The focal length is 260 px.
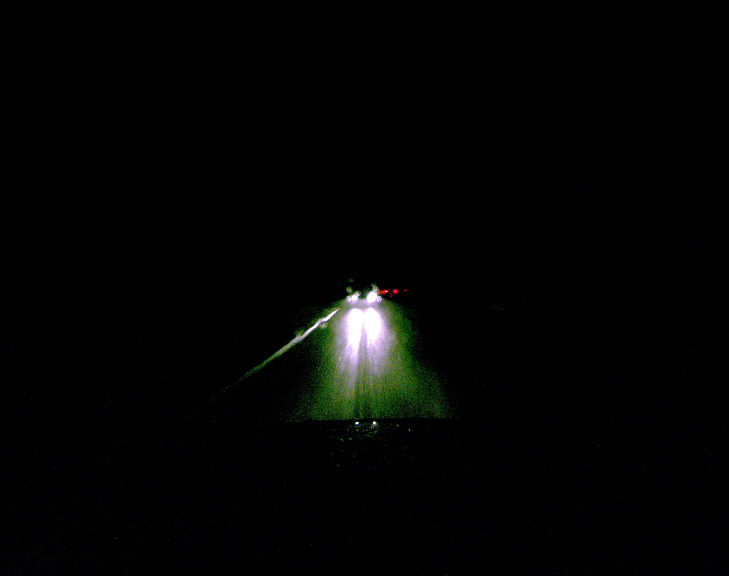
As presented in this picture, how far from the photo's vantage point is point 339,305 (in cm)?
2223

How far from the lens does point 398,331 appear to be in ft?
31.9

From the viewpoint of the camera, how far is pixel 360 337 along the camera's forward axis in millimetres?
8769

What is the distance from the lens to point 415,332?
30.3ft

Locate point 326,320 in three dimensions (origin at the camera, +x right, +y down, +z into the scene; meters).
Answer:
(-2.06, 1.57, 13.45)

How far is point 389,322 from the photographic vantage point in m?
12.4

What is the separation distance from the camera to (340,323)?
12.6m

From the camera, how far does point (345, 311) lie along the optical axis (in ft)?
60.6

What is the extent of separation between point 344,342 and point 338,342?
165 mm

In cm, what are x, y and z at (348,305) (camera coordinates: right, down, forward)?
(-166, 143, 2454)

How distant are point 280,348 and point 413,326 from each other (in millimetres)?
5842

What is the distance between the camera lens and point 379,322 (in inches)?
478

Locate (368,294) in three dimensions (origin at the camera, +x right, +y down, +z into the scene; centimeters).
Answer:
(21, 28, 2358)

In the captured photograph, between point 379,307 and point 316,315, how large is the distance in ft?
24.6

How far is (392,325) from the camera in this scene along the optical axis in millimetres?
10929
